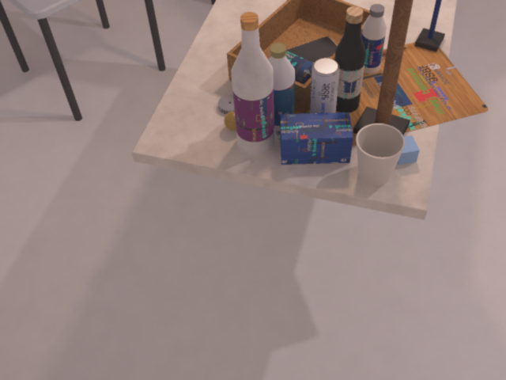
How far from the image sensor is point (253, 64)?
3.457 ft

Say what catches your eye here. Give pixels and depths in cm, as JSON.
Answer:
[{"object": "can", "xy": [324, 86], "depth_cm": 118.1}, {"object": "box", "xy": [315, 138], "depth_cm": 114.0}]

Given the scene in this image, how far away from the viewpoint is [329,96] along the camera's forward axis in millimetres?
1203

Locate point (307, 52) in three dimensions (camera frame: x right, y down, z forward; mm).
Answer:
(125, -315, 1393)

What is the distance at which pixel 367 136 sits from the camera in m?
1.142

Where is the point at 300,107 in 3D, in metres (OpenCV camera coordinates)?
(0.099, -0.174, 1.273)

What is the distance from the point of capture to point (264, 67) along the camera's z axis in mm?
1066

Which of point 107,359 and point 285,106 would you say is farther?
point 107,359

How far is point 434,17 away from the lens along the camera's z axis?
1357 mm

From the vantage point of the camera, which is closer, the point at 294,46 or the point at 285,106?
the point at 285,106

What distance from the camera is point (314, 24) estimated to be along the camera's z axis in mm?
1470

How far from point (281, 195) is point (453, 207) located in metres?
0.530

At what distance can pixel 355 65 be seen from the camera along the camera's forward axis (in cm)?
118.1

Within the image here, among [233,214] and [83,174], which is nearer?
[233,214]

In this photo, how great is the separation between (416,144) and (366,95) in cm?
19.5

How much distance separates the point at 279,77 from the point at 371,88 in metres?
0.274

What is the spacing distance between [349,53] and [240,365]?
2.811 ft

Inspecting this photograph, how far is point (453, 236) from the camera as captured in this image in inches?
70.92
